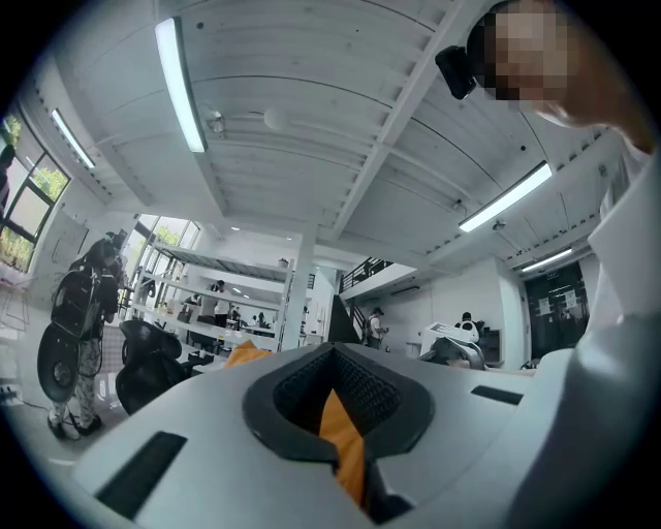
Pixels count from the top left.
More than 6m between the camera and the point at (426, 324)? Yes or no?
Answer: no
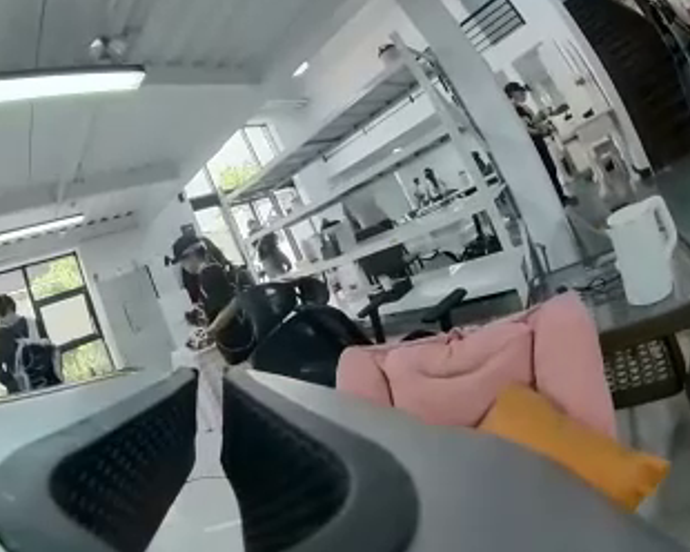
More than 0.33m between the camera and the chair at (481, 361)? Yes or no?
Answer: yes
